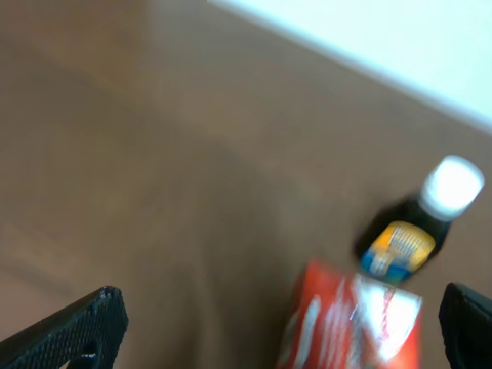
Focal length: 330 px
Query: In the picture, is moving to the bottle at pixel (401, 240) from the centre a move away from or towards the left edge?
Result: Away from.
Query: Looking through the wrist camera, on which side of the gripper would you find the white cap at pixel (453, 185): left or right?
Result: Right.
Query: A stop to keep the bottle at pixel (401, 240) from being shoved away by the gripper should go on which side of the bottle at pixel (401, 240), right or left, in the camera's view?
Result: Right.
